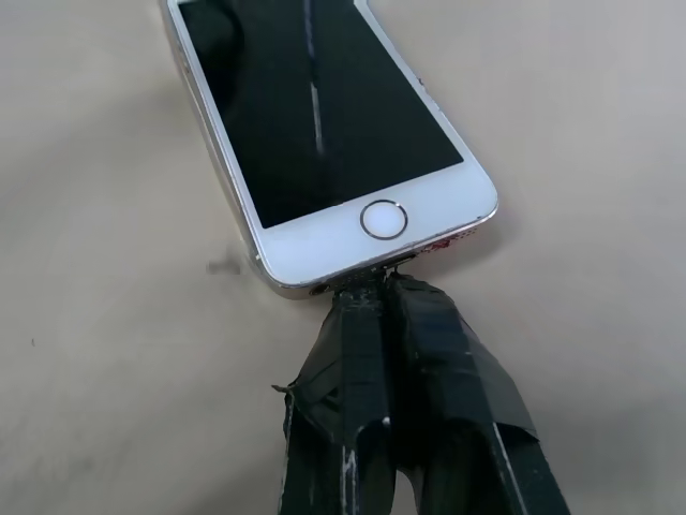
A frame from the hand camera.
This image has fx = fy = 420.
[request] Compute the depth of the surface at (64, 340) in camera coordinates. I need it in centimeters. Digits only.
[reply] 9.4
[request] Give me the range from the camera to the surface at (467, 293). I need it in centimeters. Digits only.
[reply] 10.1
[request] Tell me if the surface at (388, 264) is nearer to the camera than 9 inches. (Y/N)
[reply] Y
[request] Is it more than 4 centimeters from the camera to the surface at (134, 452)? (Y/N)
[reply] Y
